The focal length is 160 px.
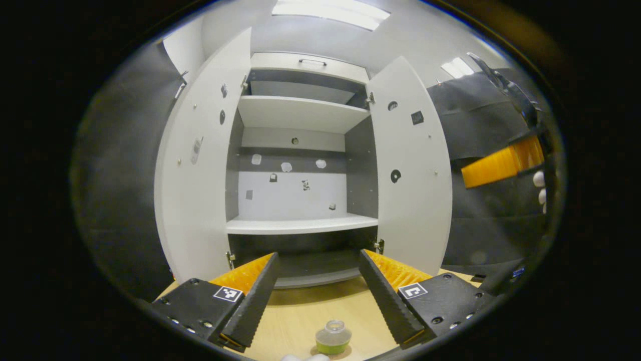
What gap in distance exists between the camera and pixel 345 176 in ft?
2.52

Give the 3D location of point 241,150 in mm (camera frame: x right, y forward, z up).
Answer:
(-334, 617, 162)

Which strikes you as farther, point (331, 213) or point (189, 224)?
point (331, 213)

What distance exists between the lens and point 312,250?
675 mm

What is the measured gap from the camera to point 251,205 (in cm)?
61.6

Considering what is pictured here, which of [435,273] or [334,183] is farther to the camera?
[334,183]

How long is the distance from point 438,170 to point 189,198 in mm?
467

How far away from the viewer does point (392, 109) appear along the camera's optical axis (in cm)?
40.7

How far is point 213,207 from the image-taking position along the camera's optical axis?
276 mm

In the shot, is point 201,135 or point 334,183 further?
point 334,183

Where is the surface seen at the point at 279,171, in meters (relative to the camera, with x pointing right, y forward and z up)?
(-0.170, 0.666, 0.059)

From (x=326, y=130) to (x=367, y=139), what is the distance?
0.791ft

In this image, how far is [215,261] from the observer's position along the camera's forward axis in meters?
0.23

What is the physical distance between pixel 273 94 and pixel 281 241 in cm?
75.0

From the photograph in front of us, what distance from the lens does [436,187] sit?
28.8 cm

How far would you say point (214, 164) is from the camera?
277mm

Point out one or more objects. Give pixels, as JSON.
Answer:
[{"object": "wooden tabletop", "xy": [300, 316]}, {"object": "round coaster", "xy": [338, 348]}]

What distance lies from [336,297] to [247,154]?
0.75m
